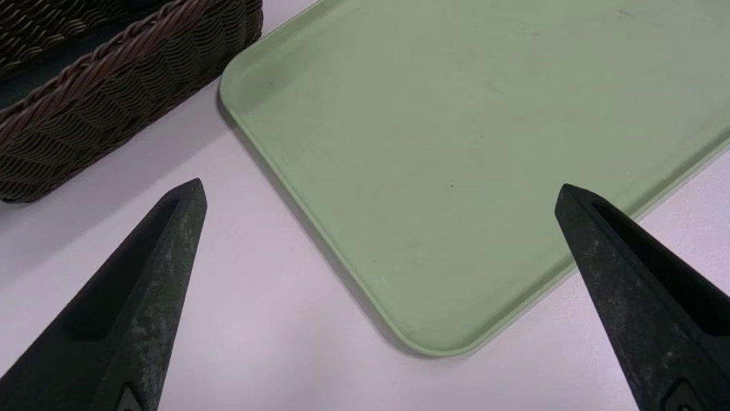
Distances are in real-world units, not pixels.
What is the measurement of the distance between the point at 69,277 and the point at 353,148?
22.0 centimetres

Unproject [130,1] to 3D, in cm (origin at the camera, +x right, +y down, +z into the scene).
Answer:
(-18.0, -15.5, 35.2)

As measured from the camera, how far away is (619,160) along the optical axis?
12.11 inches

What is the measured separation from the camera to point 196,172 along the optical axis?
0.342 meters

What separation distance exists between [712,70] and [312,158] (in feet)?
0.898

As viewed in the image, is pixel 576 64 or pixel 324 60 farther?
pixel 324 60

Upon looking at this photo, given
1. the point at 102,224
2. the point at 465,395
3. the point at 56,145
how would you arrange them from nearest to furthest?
the point at 465,395 < the point at 56,145 < the point at 102,224

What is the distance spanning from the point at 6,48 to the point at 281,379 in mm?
355

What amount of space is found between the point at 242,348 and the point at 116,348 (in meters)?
0.233

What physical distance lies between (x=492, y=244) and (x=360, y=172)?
9.8 cm

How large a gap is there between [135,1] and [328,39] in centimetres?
14.9

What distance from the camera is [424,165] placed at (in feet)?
1.054

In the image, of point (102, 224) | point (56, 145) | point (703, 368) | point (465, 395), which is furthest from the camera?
point (102, 224)

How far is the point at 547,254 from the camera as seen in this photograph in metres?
0.290

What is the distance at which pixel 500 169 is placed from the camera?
1.030 feet

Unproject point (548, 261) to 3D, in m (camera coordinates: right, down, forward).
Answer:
(0.110, 0.034, 0.289)

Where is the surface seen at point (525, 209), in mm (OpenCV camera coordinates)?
(101, 3, 303)

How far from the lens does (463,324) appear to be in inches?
11.04

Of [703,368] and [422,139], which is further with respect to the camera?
[422,139]

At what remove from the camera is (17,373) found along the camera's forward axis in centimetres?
6.5

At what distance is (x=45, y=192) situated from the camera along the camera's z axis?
0.345 metres

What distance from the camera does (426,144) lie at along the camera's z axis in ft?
1.072

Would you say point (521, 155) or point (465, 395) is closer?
point (465, 395)
